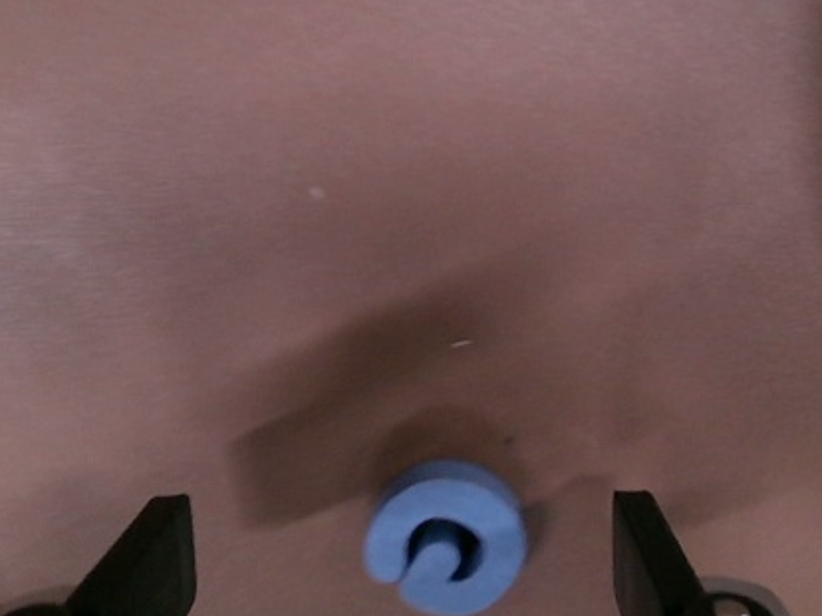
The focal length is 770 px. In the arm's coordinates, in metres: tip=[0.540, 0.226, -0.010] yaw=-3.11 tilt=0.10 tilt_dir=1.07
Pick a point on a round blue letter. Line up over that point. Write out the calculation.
Round blue letter: at (441, 537)
Spot straight below the gripper: (402, 511)
Offset right in the image ≈ 0.008 m
Offset up in the image ≈ 0.000 m
Image right, in the arm's axes = (cos(yaw), sin(yaw)) = (cos(-3.11), sin(-3.11)) = (-1.000, -0.032)
Image up, in the arm's axes = (-sin(yaw), cos(yaw)) = (0.032, -1.000)
Move = offset right · image right + offset up · image up = 0.008 · (-1.000, -0.032) + 0.000 · (0.032, -1.000) = (-0.008, 0.000) m
New position = tip + move = (0.540, 0.226) + (-0.008, 0.000) = (0.532, 0.226) m
Length of the move = √((-0.008)² + 0.000²) = 0.008 m
Lined up before moving (within 0.02 m)? 0.008 < 0.02, so yes
